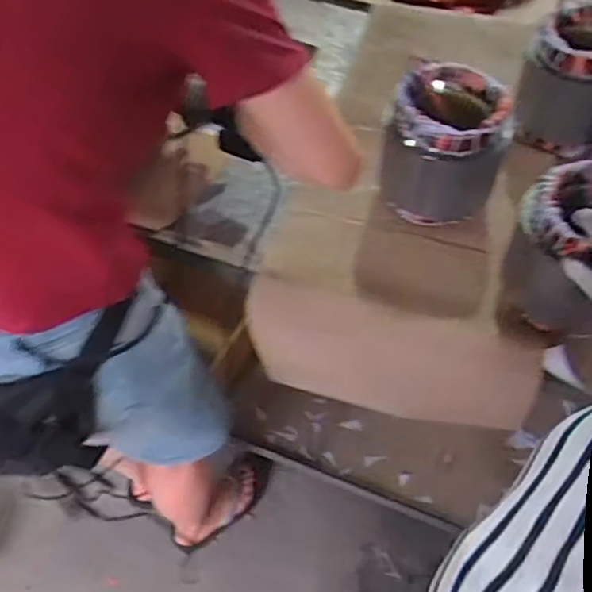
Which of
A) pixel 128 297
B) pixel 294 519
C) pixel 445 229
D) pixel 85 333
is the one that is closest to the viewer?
pixel 85 333

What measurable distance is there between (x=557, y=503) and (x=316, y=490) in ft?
4.059

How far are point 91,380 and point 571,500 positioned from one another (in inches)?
18.98

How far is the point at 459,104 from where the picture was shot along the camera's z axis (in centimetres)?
81.1

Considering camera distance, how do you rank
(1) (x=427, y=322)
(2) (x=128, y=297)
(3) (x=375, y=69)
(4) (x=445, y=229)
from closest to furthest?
(2) (x=128, y=297) → (1) (x=427, y=322) → (4) (x=445, y=229) → (3) (x=375, y=69)

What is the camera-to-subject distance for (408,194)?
2.683ft

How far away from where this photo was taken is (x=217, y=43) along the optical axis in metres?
0.611

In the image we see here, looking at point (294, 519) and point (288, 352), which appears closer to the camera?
point (288, 352)

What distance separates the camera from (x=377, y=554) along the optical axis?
1391mm

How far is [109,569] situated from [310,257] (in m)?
1.013

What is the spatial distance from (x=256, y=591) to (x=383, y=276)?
937mm

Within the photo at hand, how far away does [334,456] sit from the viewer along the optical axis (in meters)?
1.333

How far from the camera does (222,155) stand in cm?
93.8

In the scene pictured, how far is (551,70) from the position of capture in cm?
85.8

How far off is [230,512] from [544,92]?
42.94 inches

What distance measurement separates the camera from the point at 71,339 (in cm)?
58.7

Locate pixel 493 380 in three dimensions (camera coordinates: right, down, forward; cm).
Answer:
(23.3, 10.0, 72.5)

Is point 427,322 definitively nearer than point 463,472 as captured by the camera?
Yes

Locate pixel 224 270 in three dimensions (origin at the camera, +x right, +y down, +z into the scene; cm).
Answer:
(-9.8, -3.5, 83.1)

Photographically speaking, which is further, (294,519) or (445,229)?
(294,519)

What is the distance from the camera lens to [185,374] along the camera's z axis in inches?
29.10

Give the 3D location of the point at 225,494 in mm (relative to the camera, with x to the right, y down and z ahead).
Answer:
(-161, 457, 1407)

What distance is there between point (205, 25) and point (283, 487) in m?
1.155
